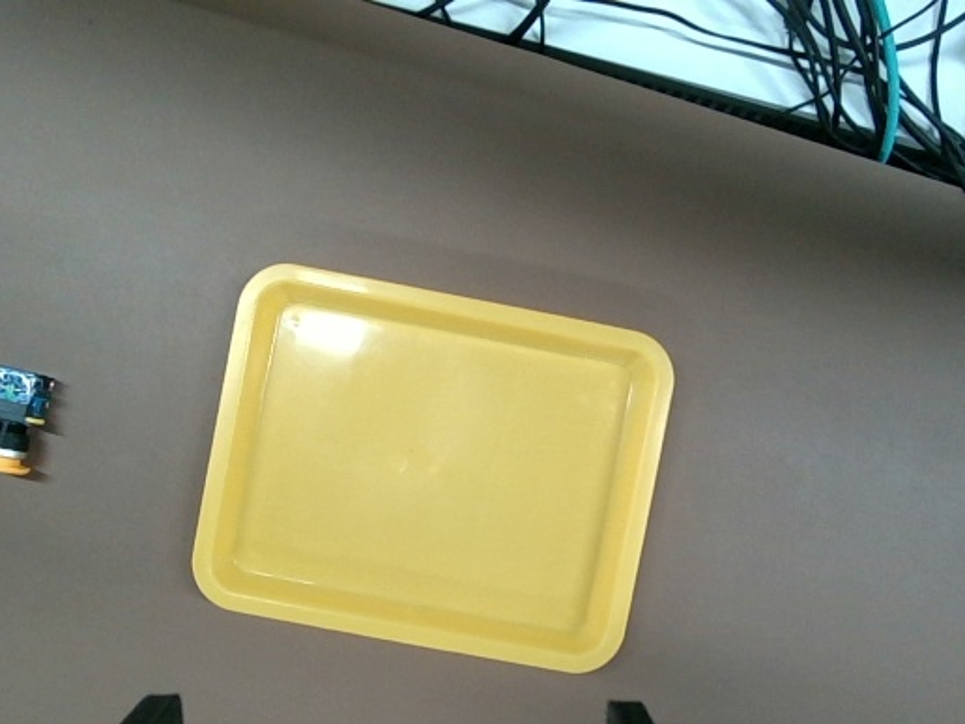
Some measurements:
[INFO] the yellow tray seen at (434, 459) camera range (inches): 23
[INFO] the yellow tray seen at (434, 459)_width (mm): 334
